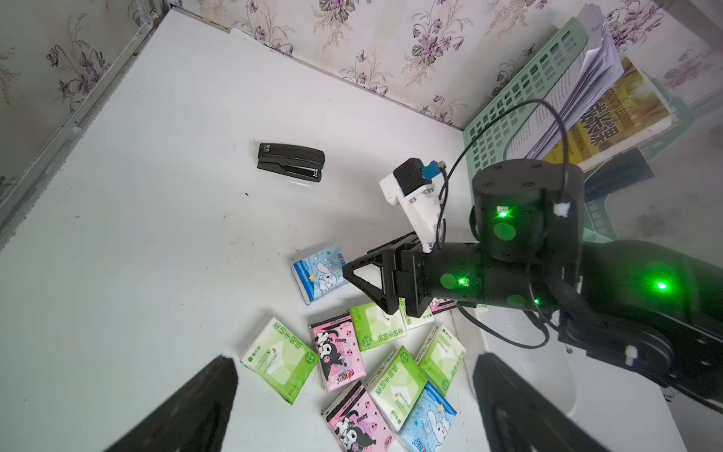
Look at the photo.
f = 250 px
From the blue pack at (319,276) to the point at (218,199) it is 17.9 centimeters.
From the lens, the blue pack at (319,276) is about 34.3 centimeters away.
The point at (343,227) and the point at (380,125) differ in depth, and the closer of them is the point at (343,227).
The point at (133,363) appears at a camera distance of 26.0 centimeters.
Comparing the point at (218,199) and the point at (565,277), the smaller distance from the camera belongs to the point at (565,277).
